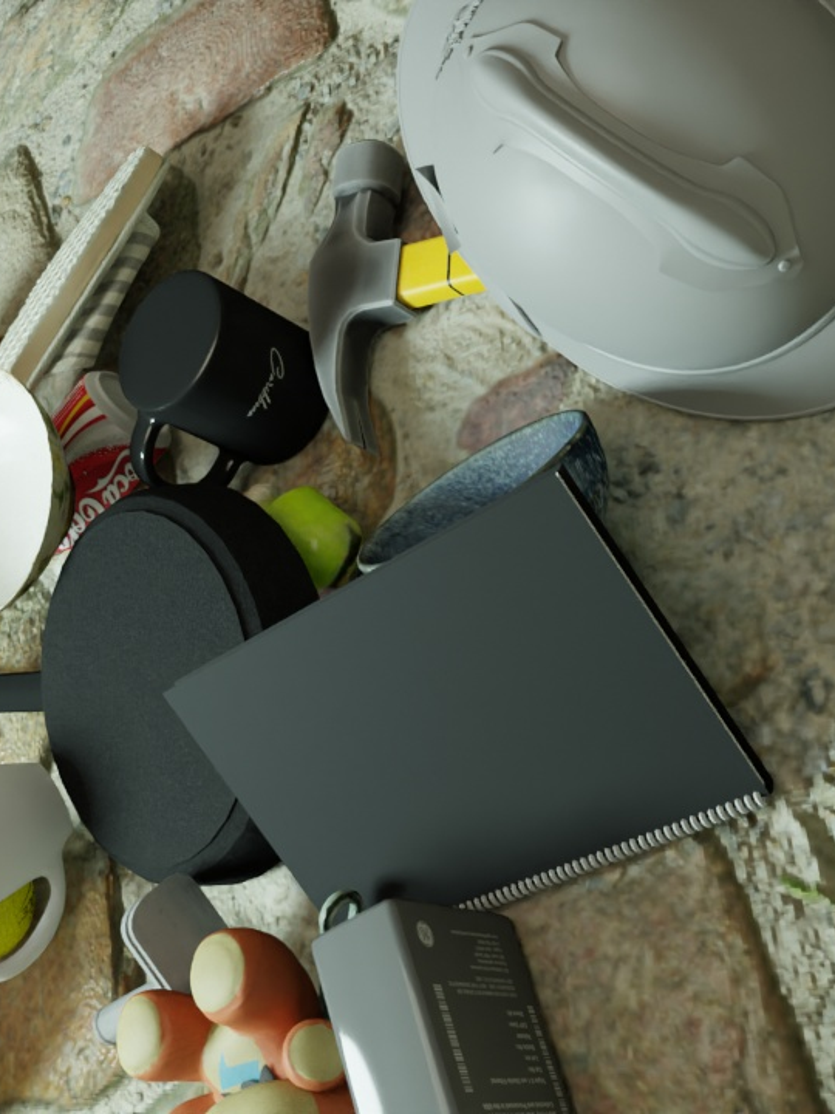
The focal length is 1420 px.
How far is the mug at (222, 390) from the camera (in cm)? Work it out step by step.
Endpoints: (217, 278), (217, 483)
True size: about 10.9 cm
Size in the image = 483 - 278 = 205 px
Distance = focal length * true size / size in the image = 1420 * 10.9 / 205 = 75.5 cm
